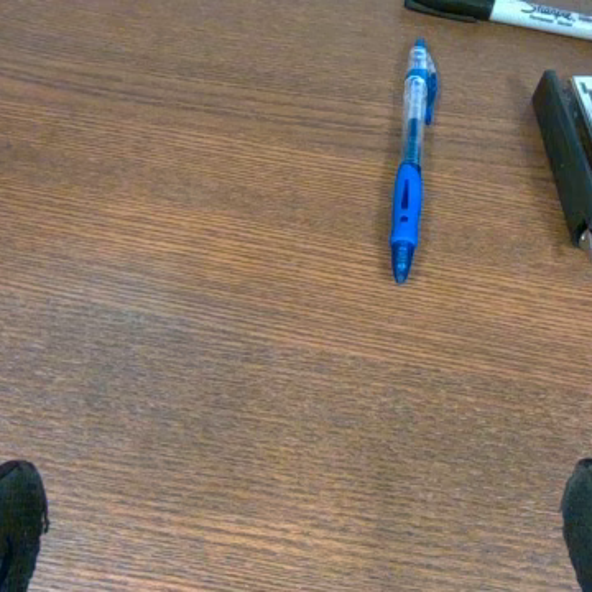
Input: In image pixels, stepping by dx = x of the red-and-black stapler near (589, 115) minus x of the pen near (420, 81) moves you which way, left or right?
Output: Right
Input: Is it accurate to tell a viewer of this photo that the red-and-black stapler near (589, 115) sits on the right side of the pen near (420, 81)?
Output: Yes
